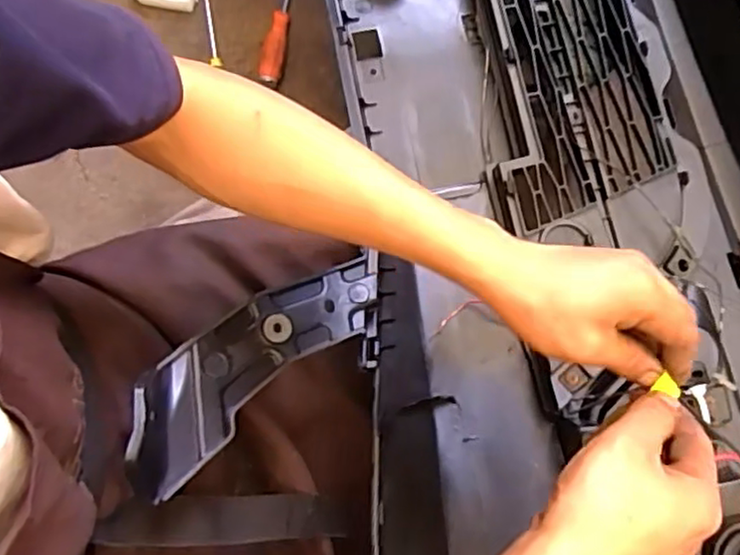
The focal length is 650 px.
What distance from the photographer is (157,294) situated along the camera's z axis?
520mm

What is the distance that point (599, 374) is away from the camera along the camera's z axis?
560mm

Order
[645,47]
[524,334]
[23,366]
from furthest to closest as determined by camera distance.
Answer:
[645,47], [524,334], [23,366]

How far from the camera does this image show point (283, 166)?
0.38 metres

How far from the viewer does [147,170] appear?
3.065ft

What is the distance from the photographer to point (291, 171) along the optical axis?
0.38 m

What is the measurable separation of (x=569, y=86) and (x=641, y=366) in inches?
13.26

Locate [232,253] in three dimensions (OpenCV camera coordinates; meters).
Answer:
(-0.116, -0.021, 0.553)

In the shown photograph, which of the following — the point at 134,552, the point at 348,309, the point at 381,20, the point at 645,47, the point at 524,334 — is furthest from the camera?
the point at 381,20

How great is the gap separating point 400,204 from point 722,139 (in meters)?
0.43

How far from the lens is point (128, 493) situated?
429 mm

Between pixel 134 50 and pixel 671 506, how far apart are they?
14.15 inches

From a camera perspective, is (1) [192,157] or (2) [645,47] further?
(2) [645,47]

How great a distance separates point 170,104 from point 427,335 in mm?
327

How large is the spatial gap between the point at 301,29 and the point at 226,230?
0.56 metres

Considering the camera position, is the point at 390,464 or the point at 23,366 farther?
the point at 390,464

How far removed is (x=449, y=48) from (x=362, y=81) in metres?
0.10

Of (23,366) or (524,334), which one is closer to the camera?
(23,366)

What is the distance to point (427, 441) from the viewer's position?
55.4cm

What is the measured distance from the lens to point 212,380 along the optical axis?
0.44 metres

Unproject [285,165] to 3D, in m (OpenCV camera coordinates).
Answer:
(-0.049, -0.066, 0.380)

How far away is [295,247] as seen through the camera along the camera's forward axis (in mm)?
573

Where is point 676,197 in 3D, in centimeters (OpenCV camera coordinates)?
(28.1, -7.3, 59.2)
